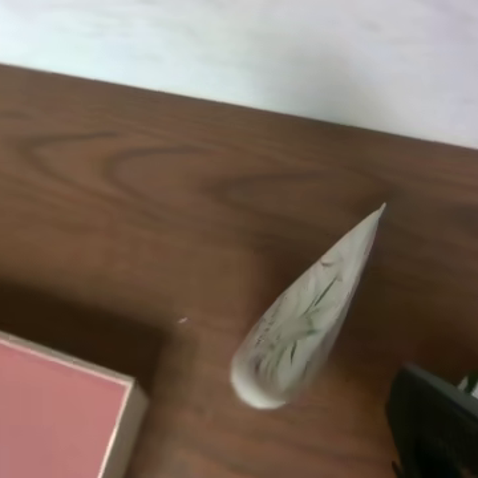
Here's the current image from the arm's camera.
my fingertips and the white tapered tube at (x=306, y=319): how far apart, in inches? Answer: 4.0 in
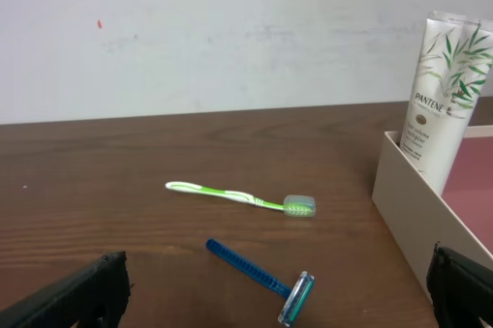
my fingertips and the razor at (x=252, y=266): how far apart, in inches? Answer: 8.2 in
